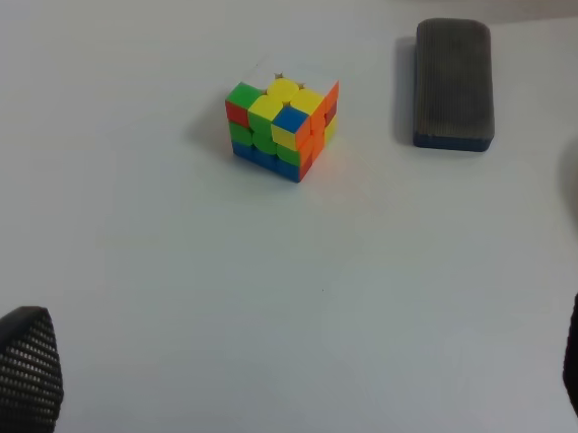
Find the true width of the grey block eraser near [454, 83]. Approx. 4.8cm.
How far off is the grey block eraser near [454, 83] from whoever took this picture? Approx. 38.5cm.
Can you tell how far the multicoloured puzzle cube near [282, 128] is from the camera? Approx. 32.6cm.
